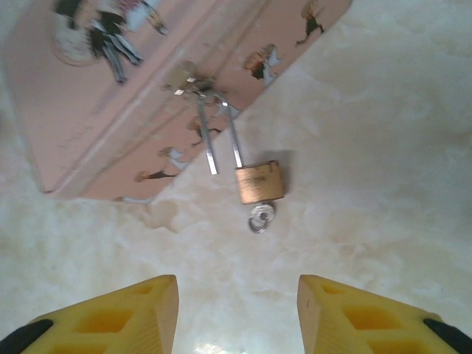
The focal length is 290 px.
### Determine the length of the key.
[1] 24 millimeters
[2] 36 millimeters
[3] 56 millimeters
[1]

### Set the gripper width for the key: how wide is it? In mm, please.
15 millimeters

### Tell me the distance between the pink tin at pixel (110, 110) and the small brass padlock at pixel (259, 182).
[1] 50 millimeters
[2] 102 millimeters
[2]

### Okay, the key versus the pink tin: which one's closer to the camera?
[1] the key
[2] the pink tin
[2]

